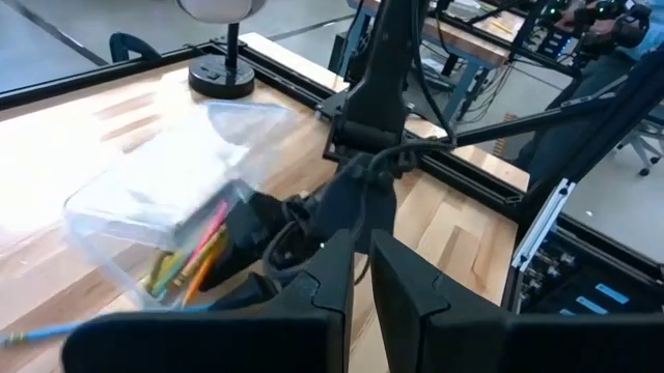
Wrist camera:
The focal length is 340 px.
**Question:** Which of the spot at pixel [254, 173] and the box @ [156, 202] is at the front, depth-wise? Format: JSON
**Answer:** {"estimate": "box @ [156, 202]"}

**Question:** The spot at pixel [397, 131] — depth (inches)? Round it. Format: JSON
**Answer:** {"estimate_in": 13}

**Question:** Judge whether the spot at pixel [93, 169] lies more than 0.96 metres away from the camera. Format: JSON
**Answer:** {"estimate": false}

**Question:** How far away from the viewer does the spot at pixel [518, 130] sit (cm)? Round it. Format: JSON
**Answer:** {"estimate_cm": 50}

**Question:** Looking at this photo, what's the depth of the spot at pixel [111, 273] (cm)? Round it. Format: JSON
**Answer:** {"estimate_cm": 35}

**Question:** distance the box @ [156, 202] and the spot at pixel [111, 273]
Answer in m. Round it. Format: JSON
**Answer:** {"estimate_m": 0.11}

